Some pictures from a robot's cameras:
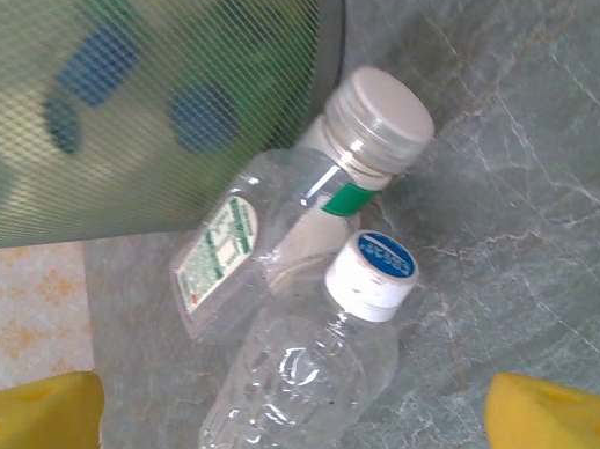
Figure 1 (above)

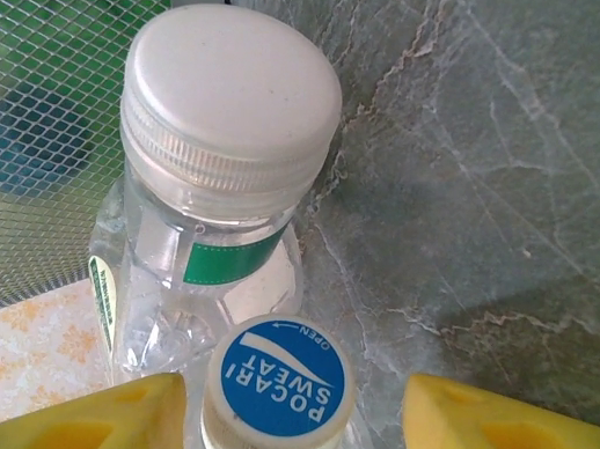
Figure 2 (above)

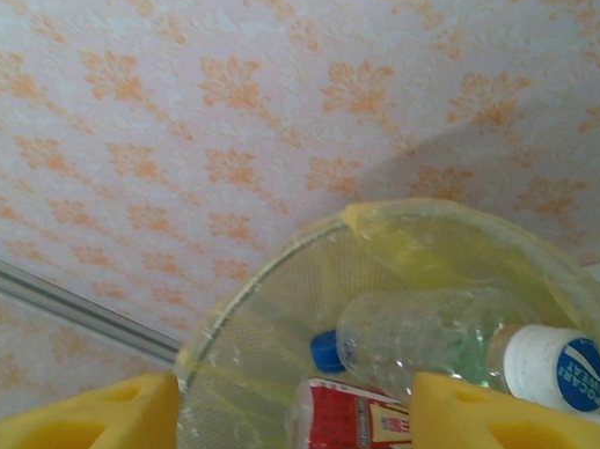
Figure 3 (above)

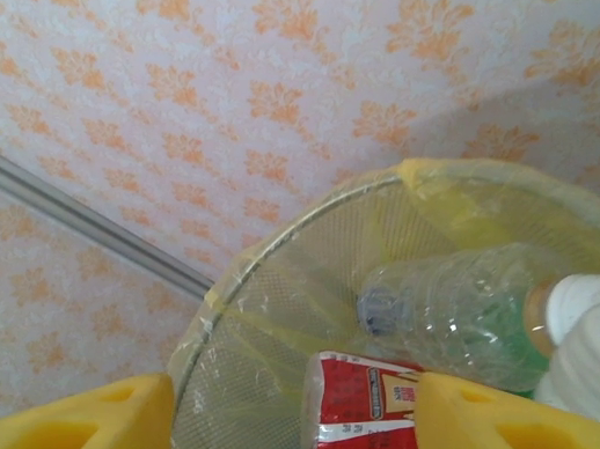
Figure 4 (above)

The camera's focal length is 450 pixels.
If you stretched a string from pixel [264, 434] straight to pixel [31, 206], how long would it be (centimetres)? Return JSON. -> {"value_cm": 52.0}
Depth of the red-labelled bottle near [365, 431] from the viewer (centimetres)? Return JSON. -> {"value_cm": 21.4}
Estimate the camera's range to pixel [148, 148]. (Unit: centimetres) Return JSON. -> {"value_cm": 50.2}
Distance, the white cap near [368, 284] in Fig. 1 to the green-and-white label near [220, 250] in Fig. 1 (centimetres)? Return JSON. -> {"value_cm": 8.2}
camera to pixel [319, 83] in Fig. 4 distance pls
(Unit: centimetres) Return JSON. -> {"value_cm": 35.9}
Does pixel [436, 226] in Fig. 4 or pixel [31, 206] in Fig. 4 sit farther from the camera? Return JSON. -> {"value": "pixel [31, 206] in Fig. 4"}
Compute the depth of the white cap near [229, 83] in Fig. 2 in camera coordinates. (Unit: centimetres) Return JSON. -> {"value_cm": 7.5}
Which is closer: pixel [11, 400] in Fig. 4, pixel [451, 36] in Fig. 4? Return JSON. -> {"value": "pixel [451, 36] in Fig. 4"}
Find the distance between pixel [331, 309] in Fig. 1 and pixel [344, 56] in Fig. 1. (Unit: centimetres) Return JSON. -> {"value_cm": 13.2}
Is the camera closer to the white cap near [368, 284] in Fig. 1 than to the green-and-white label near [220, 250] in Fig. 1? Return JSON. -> {"value": true}
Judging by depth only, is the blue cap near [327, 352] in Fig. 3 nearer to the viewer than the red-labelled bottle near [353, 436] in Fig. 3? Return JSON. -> {"value": false}
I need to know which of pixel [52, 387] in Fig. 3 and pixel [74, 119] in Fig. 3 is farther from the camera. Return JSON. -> {"value": "pixel [52, 387] in Fig. 3"}
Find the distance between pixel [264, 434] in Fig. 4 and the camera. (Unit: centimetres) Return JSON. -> {"value_cm": 29.9}
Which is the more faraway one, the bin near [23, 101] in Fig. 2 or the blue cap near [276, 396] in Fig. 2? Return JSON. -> {"value": "bin"}
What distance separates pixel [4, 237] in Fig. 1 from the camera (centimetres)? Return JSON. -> {"value_cm": 19.6}
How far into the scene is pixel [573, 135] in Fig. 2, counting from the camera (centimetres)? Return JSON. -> {"value_cm": 6.0}
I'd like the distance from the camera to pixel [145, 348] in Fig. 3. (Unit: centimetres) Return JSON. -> {"value_cm": 75.6}
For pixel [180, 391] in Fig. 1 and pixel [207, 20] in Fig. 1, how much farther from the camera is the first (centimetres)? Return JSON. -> {"value_cm": 22.6}
